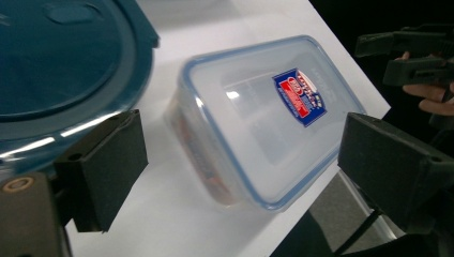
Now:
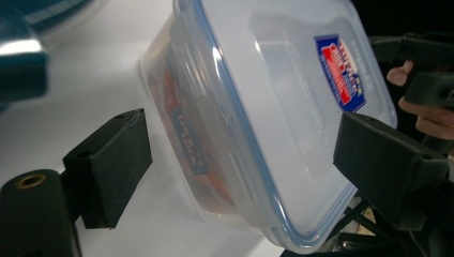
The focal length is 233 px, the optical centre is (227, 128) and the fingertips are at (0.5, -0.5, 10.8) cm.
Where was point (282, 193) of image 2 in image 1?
[251, 178]
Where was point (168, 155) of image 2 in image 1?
[190, 170]
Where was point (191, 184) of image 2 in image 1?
[206, 186]
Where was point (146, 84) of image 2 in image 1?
[170, 126]
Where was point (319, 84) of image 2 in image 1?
[278, 108]
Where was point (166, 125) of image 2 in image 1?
[185, 150]
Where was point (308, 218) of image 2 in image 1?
[275, 193]
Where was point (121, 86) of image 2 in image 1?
[155, 130]
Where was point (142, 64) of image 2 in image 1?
[166, 114]
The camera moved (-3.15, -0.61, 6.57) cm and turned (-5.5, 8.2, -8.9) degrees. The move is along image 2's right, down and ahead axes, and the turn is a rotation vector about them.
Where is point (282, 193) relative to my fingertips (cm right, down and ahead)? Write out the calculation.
Same point in image 1: (251, 178)
Lens distortion: small
Corrected for the turn = (251, 178) rotated by (5.5, -8.2, 8.9) degrees = (211, 155)
Parallax in x = 211 - 282 = -71 px
Pixels from centre = 211 - 227 = -16 px
Depth = (focal length * move right - pixels from centre * move ahead) / parallax = (233 * (-3.15) - (-16) * 6.57) / (-71) = (-733.95 - (-105.12)) / (-71) = -628.83 / (-71) = 8.9 cm
Right of the camera = (x - centre x) * depth / focal length = (282 - 227) * 8.9 / 233 = 2.1 cm
Down from the camera = (y - centre y) * depth / focal length = (193 - 128) * 8.9 / 233 = 2.5 cm
Offset = (right, down, depth) - fingertips = (2.1, 2.5, 8.9) - (0.5, -0.5, 10.8) = (1.6, 3.0, -1.9) cm
If I closed now, would that point be between the fingertips? no
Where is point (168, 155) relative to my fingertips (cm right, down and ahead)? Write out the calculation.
Same point in image 1: (190, 170)
Lens distortion: small
Corrected for the turn = (190, 170) rotated by (5.5, -8.2, 8.9) degrees = (151, 139)
Parallax in x = 151 - 168 = -17 px
Pixels from centre = 151 - 227 = -76 px
Depth = (focal length * move right - pixels from centre * move ahead) / parallax = (233 * (-3.15) - (-76) * 6.57) / (-17) = (-733.95 - (-499.32)) / (-17) = -234.63 / (-17) = 13.8 cm
Right of the camera = (x - centre x) * depth / focal length = (168 - 227) * 13.8 / 233 = -3.5 cm
Down from the camera = (y - centre y) * depth / focal length = (155 - 128) * 13.8 / 233 = 1.6 cm
Offset = (right, down, depth) - fingertips = (-3.5, 1.6, 13.8) - (0.5, -0.5, 10.8) = (-4.0, 2.1, 3.0) cm
If I closed now, would that point be between the fingertips? no
